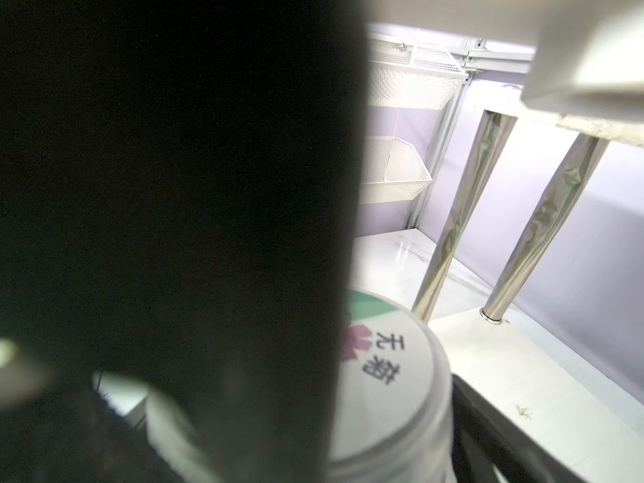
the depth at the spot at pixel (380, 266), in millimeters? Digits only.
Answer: 613
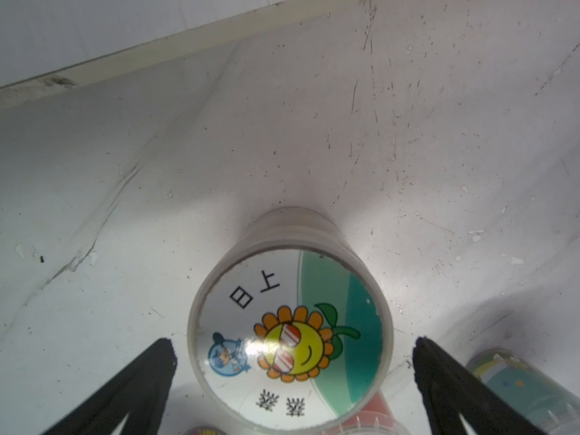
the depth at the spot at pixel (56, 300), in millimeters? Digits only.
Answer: 195
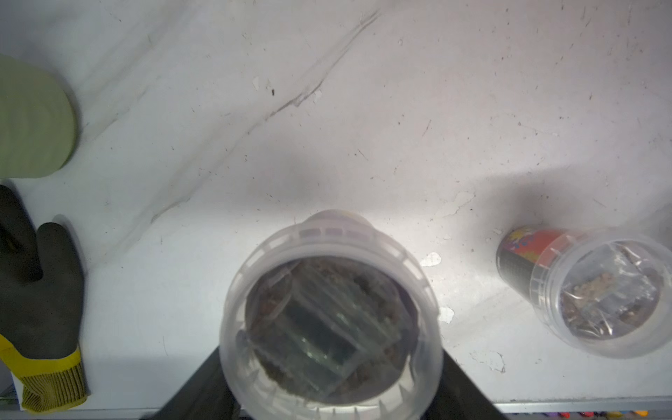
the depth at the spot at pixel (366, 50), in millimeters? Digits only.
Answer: 193
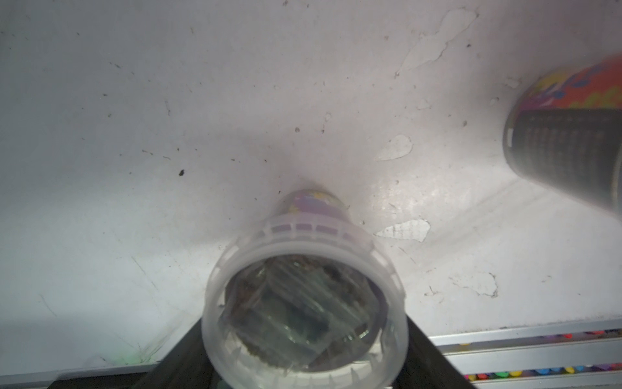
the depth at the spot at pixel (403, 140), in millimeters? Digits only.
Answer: 113
